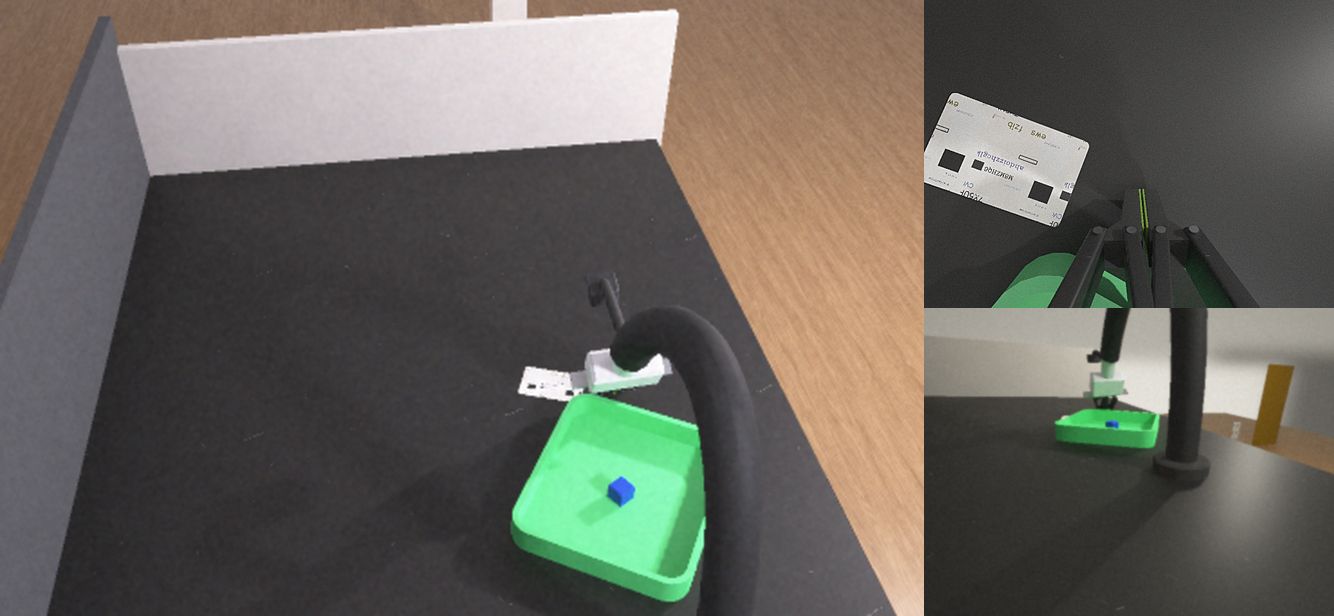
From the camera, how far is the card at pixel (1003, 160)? About 15.4 centimeters.
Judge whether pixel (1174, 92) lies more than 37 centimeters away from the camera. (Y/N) N.
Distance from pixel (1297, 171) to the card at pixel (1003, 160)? About 18.7 centimeters.
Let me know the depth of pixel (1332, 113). About 18.0 centimeters.
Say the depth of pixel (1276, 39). About 17.9 centimeters.
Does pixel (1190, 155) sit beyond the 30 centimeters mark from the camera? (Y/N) N.
